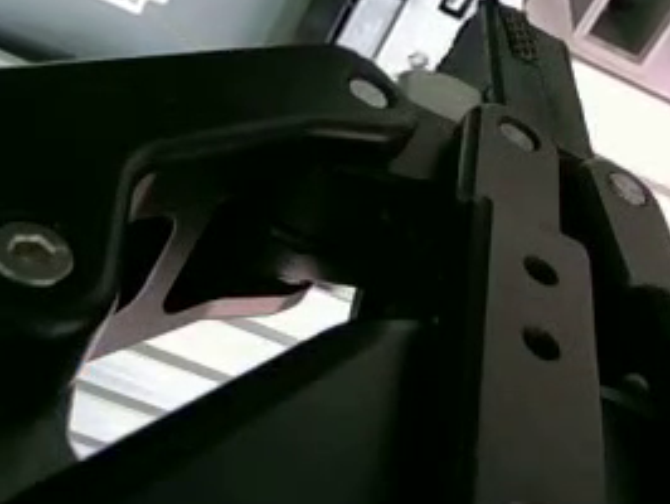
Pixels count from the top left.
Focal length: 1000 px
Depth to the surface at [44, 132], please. Approx. 89 mm
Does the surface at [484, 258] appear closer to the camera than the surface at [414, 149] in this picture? Yes
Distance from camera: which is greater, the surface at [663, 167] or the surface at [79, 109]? The surface at [663, 167]
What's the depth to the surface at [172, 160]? Approx. 94 mm
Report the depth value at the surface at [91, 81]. Approx. 97 mm
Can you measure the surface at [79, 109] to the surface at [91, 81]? Approx. 5 mm
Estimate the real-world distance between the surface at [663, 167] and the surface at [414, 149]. Approx. 318 mm
